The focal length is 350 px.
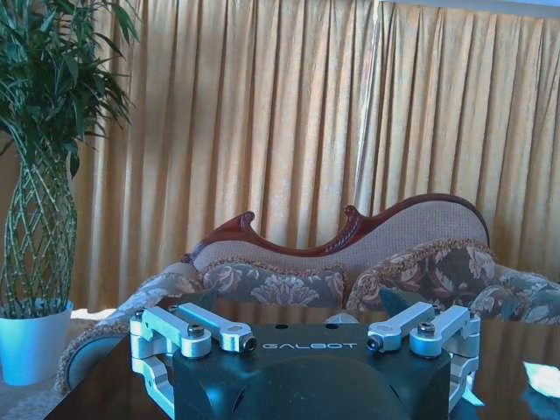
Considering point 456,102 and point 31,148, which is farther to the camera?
point 456,102

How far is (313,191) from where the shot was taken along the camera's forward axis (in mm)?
2408

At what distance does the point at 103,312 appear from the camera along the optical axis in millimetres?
2377

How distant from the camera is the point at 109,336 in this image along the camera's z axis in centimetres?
98.3

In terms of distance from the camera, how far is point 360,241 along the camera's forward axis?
6.259 feet

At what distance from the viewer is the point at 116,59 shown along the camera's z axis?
227.1 centimetres

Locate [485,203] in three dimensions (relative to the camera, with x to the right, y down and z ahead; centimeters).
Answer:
(148.3, -8.1, 248.9)

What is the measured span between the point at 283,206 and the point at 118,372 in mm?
1989

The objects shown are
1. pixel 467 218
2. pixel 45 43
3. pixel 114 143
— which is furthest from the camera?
pixel 114 143

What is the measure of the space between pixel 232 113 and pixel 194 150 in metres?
0.364

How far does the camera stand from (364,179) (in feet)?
7.925

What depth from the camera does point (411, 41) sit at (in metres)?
2.384

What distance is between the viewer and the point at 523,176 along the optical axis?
247.2 centimetres

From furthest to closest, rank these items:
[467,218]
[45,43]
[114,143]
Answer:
[114,143] > [467,218] > [45,43]

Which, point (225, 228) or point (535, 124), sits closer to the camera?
point (225, 228)

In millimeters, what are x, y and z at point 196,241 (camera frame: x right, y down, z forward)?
(-592, 191, 2409)

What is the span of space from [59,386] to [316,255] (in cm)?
125.4

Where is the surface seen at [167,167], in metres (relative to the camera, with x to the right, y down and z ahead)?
(-0.780, -0.323, 2.364)

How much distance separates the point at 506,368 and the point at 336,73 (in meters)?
2.191

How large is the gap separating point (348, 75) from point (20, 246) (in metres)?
2.162

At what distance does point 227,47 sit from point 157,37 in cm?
47.3

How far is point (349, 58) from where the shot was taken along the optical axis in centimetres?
234.3

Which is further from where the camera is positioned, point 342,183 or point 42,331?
point 342,183
